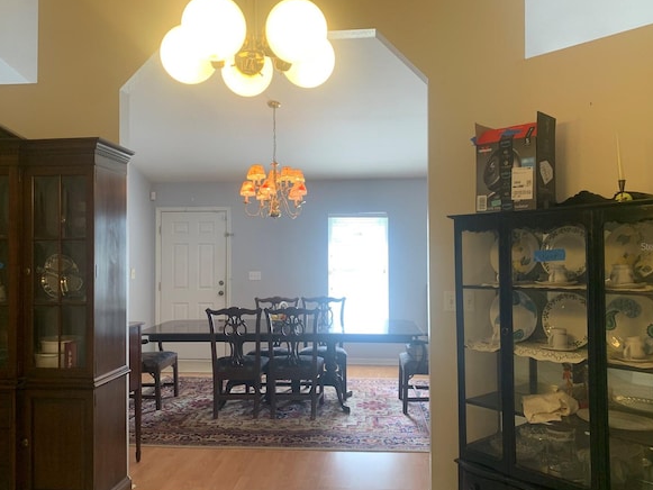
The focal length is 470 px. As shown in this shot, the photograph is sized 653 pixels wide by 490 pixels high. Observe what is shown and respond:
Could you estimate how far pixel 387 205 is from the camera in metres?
6.01

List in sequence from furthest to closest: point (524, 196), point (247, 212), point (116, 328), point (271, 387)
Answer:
point (247, 212)
point (271, 387)
point (116, 328)
point (524, 196)

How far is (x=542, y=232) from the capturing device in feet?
7.08

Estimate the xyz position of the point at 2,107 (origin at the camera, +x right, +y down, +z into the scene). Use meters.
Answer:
(-1.91, -0.81, 2.74)

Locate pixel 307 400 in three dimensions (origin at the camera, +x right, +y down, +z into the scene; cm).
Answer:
(-17, 142, 423)

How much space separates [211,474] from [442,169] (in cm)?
236

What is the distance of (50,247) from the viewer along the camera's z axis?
2.44m

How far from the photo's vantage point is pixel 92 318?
2.36 m

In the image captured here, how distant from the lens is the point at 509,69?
2510mm

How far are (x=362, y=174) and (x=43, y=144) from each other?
13.1 feet

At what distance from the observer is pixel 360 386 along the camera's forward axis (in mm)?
5018

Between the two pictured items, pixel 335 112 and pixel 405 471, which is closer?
pixel 405 471

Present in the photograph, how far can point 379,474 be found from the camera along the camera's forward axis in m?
2.94

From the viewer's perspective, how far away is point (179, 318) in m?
6.27

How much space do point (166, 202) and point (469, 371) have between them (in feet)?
16.2

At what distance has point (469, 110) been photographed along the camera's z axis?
101 inches

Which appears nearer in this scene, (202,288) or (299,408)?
(299,408)

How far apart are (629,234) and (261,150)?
403 centimetres

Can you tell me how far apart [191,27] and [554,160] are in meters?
1.74

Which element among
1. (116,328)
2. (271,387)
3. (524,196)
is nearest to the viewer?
(524,196)

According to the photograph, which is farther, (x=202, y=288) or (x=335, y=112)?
(x=202, y=288)

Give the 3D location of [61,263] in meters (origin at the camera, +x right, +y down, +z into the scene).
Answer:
(-1.39, 0.10, 2.42)

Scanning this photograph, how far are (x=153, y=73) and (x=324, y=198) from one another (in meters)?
2.72
